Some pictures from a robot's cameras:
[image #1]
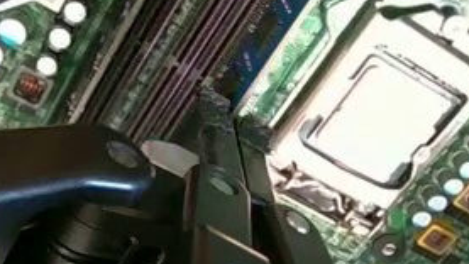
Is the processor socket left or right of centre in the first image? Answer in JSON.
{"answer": "right"}
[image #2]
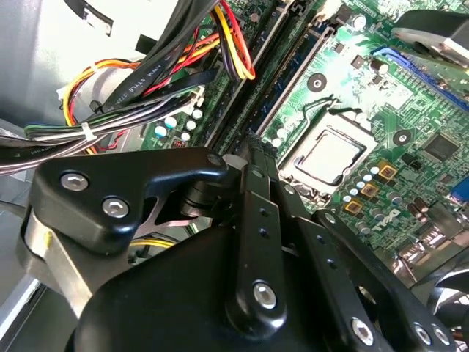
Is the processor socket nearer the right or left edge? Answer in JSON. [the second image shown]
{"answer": "right"}
